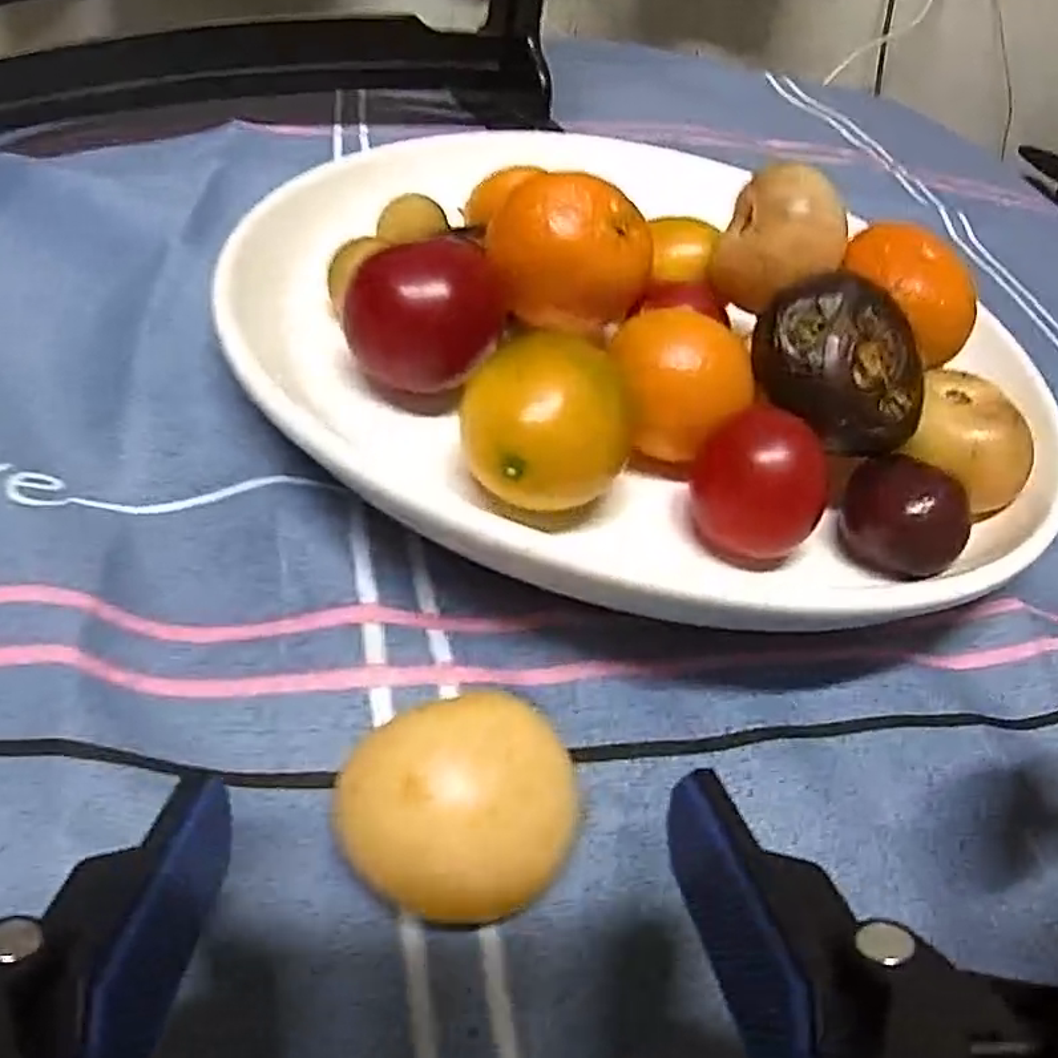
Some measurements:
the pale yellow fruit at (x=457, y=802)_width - 1.5 inches
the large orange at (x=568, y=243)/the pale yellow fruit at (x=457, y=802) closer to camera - the pale yellow fruit
